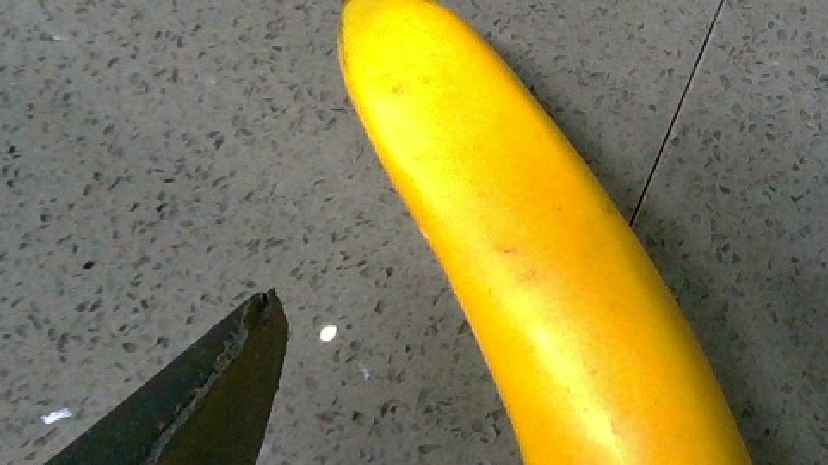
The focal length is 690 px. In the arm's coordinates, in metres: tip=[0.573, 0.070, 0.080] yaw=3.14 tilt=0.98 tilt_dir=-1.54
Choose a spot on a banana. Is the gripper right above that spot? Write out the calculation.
Banana: pixel (634, 453)
Where the gripper would land: (535, 325)
Offset right in the picture ≈ 0.015 m
Offset up in the picture ≈ -0.020 m
Picture right, in the arm's axes = (cos(yaw), sin(yaw)) = (cos(3.14), sin(3.14)) = (-1.000, 0.002)
Picture up, in the arm's axes = (-sin(yaw), cos(yaw)) = (-0.002, -1.000)
Move = offset right * picture right + offset up * picture up = 0.015 * (-1.000, 0.002) + (-0.020) * (-0.002, -1.000) = (-0.015, 0.020) m
New position = tip + move = (0.573, 0.070) + (-0.015, 0.020) = (0.558, 0.090) m
Length of the move = sqrt((-0.015)^2 + 0.020^2) = 0.025 m
Lined up (within 0.02 m)? 0.025 >= 0.02, so no
